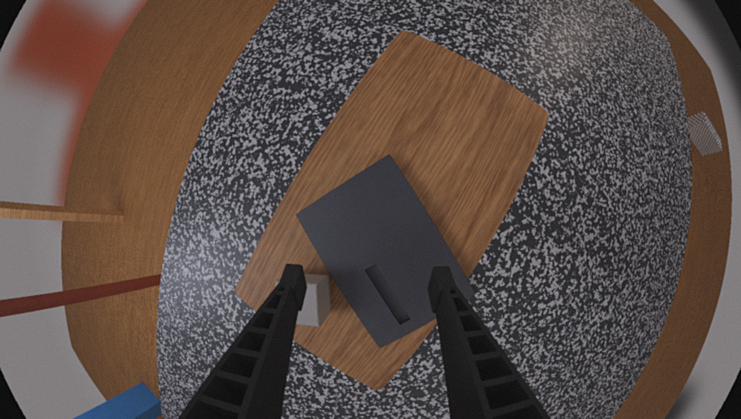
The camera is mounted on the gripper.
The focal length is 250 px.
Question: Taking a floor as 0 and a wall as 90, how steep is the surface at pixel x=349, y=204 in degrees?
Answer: 0

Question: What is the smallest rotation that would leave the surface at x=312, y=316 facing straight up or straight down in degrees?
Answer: 0

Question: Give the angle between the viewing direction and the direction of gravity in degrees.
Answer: 7

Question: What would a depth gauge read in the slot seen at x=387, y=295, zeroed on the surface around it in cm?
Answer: 0.7

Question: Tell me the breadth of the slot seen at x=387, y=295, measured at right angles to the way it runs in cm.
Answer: 1.3

